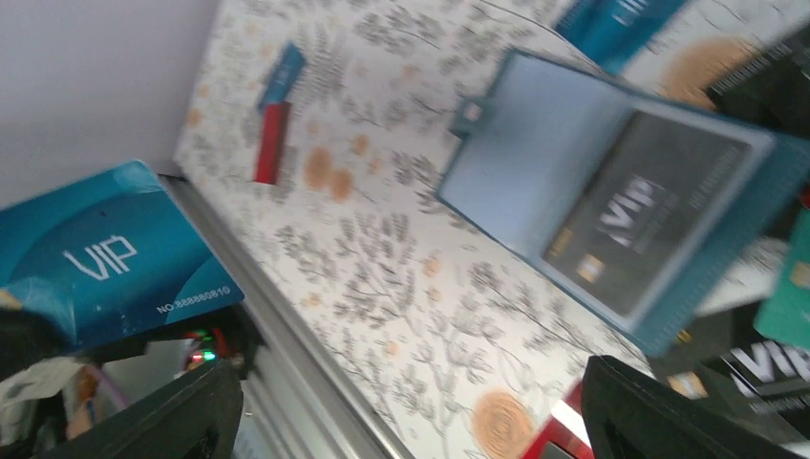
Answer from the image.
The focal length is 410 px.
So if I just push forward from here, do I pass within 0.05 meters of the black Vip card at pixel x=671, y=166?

nope

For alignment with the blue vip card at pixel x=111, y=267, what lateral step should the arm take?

left 0.092 meters

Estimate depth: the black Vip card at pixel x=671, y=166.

0.178 meters

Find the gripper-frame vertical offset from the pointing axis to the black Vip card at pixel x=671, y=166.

up 0.021 meters

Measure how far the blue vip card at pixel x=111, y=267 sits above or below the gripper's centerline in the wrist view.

up 0.010 meters

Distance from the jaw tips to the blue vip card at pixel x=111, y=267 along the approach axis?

0.033 meters

